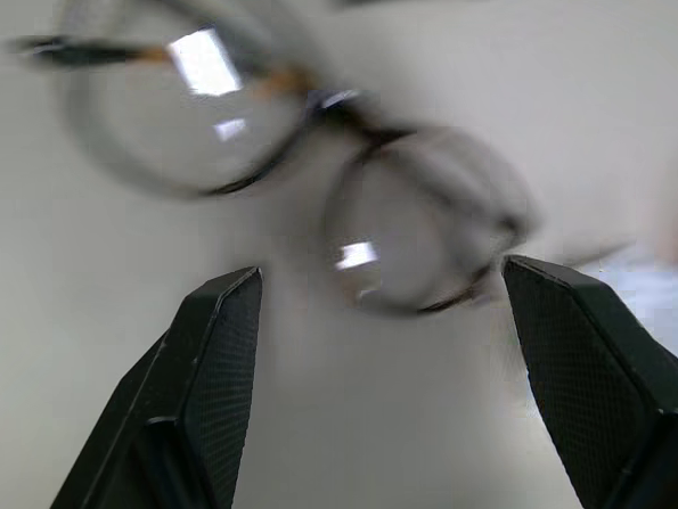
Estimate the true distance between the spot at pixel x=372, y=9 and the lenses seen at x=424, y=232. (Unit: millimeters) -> Approx. 68 millimetres
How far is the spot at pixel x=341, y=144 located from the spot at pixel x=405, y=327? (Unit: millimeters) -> Approx. 54 millimetres
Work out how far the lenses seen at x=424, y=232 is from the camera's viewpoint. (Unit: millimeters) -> Approx. 134 millimetres
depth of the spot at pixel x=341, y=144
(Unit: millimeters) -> Approx. 124 millimetres
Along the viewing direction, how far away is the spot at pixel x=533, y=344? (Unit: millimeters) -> Approx. 89 millimetres
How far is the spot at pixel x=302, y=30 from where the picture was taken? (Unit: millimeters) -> Approx. 123 millimetres
